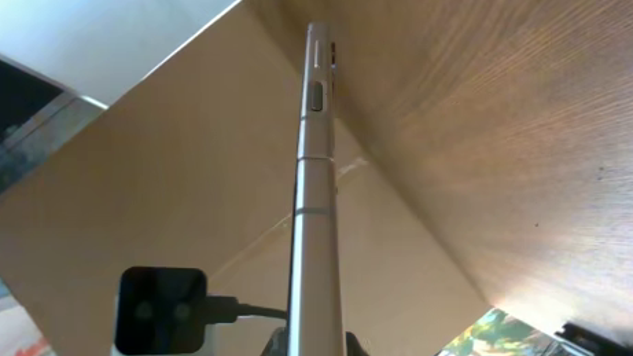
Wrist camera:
The camera is separated from point (227,158) by thirty-six inches.
Taking depth into account, point (403,40) and point (530,290) are fifteen inches apart.
The range from the camera to point (59,289) is thirty-six inches.
Point (530,290) lies at roughly twenty-three inches from the camera.
